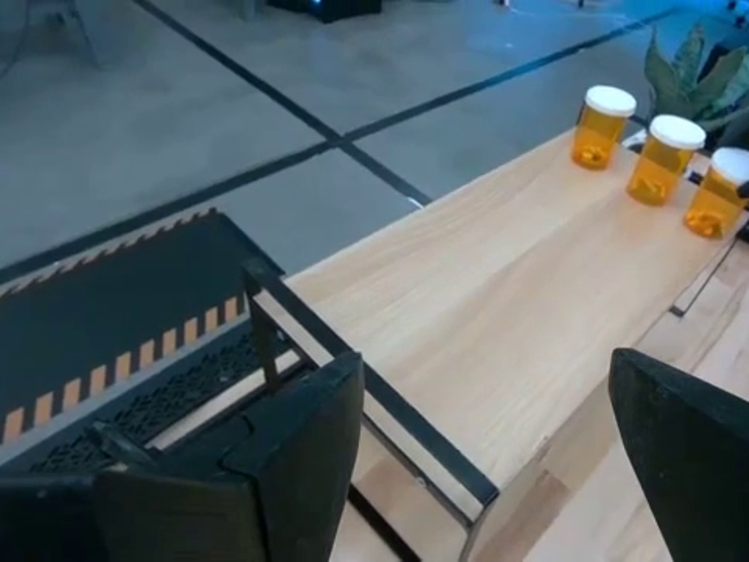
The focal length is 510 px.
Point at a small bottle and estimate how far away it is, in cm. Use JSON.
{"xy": [676, 138], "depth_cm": 41.7}
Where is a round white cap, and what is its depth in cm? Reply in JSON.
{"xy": [738, 164], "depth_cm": 40.0}
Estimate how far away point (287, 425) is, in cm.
7.1
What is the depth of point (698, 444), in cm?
7.6
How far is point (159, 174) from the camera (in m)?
1.95
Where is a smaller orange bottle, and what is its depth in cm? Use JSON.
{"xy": [713, 211], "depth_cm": 42.4}
